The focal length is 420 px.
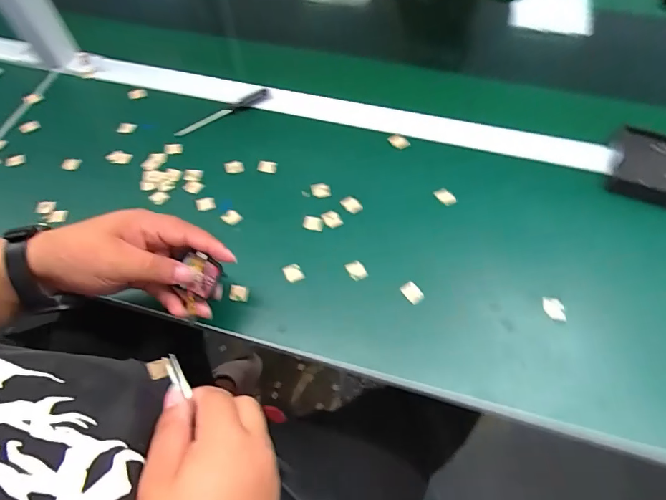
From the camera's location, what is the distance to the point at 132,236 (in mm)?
349

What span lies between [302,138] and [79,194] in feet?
0.908

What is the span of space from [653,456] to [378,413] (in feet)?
1.127

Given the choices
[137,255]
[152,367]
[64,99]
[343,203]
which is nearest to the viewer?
[152,367]

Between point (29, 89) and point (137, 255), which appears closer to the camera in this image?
point (137, 255)

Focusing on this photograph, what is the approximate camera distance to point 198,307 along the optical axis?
37.3cm

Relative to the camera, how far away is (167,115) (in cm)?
56.3

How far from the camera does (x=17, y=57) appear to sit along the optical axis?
61.8 centimetres

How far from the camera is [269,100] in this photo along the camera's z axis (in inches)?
22.30

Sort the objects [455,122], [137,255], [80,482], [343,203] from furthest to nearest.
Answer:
[455,122], [343,203], [137,255], [80,482]

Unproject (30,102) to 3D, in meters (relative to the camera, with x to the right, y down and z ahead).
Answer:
(-0.419, -0.204, 0.583)

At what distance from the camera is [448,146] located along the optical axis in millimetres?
524

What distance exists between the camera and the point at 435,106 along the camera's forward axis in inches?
21.44

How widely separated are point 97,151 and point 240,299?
28.7cm

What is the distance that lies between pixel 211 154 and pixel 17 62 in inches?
13.99

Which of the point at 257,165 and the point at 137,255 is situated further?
the point at 257,165

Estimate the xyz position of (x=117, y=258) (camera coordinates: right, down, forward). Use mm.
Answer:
(-173, 7, 338)

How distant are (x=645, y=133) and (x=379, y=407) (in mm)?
502

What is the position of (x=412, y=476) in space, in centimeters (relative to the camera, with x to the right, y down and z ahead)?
(11.2, 31.8, 59.2)

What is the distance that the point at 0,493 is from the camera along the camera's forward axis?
7.67 inches

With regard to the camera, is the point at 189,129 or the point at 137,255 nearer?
the point at 137,255

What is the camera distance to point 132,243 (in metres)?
0.350

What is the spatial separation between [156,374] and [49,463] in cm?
9.2
